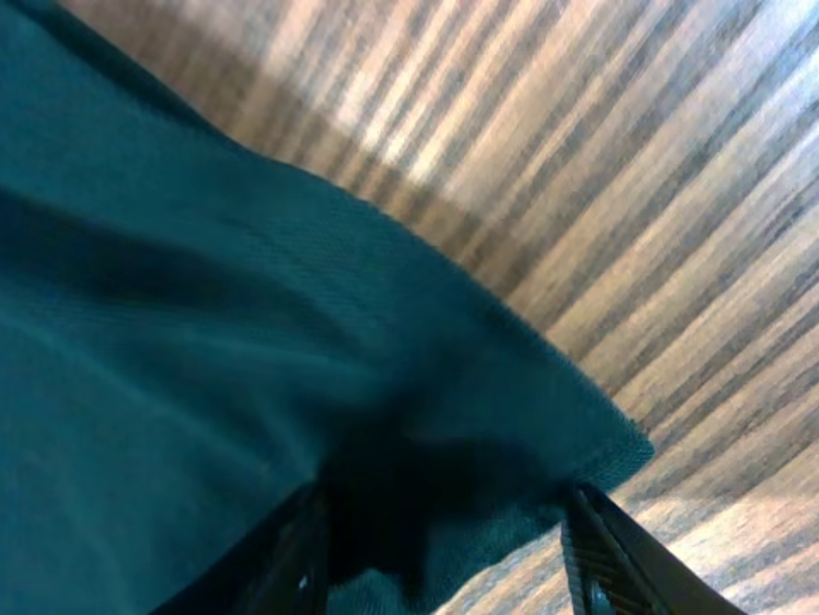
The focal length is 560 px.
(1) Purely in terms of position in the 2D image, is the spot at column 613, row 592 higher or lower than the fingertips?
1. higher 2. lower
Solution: 2
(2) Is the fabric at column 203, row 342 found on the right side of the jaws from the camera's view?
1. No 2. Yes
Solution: 1
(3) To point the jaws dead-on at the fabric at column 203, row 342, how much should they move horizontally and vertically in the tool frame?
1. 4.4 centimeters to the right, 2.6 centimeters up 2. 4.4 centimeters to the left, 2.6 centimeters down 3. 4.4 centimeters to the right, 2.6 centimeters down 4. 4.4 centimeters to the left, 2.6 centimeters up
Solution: 4
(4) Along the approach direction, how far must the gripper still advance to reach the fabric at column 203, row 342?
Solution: 1.2 centimeters
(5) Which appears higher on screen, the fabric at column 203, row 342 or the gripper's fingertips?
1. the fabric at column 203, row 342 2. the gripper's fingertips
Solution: 1
